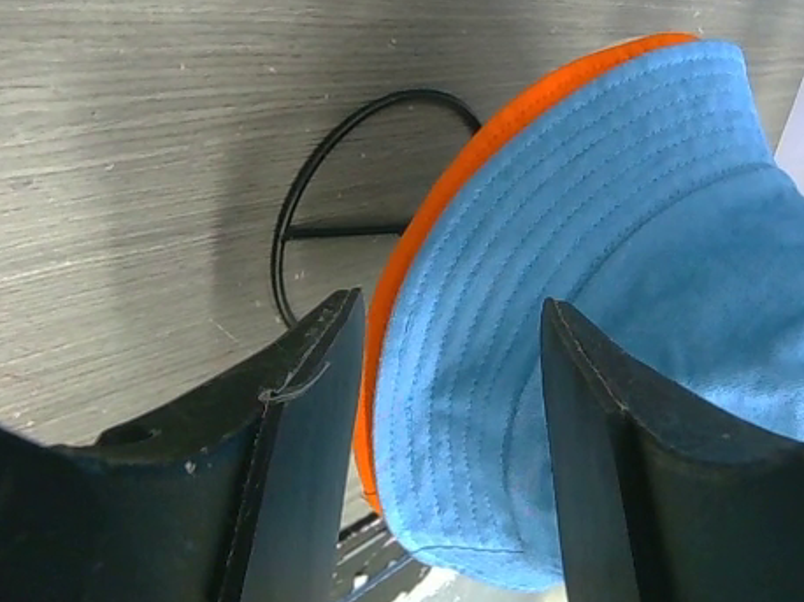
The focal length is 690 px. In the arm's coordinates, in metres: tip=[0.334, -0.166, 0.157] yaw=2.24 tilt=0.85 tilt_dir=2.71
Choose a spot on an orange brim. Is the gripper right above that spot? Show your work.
Orange brim: at (539, 97)
Spot straight below the gripper: (152, 122)
Gap right in the picture ≈ 0.102 m
Gap up in the picture ≈ 0.008 m
Picture right, in the arm's axes = (cos(yaw), sin(yaw)) = (cos(2.24), sin(2.24)) = (-0.620, 0.784)
Picture up, in the arm's axes = (-sin(yaw), cos(yaw)) = (-0.784, -0.620)
Move = gap right * picture right + gap up * picture up = 0.102 * (-0.620, 0.784) + 0.008 * (-0.784, -0.620) = (-0.070, 0.075) m
New position = tip + move = (0.334, -0.166) + (-0.070, 0.075) = (0.264, -0.091) m
Length of the move = sqrt((-0.070)^2 + 0.075^2) = 0.103 m
Lined up (within 0.02 m)? 0.103 >= 0.02, so no
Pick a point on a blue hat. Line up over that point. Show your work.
Blue hat: at (641, 206)
Spot straight below the gripper: (152, 122)
Gap right in the picture ≈ 0.096 m
Gap up in the picture ≈ -0.016 m
Picture right, in the arm's axes = (cos(yaw), sin(yaw)) = (cos(2.24), sin(2.24)) = (-0.620, 0.784)
Picture up, in the arm's axes = (-sin(yaw), cos(yaw)) = (-0.784, -0.620)
Move = gap right * picture right + gap up * picture up = 0.096 * (-0.620, 0.784) + (-0.016) * (-0.784, -0.620) = (-0.047, 0.085) m
New position = tip + move = (0.334, -0.166) + (-0.047, 0.085) = (0.287, -0.081) m
Length of the move = sqrt((-0.047)^2 + 0.085^2) = 0.097 m
Lined up already (within 0.02 m)? 0.097 >= 0.02, so no
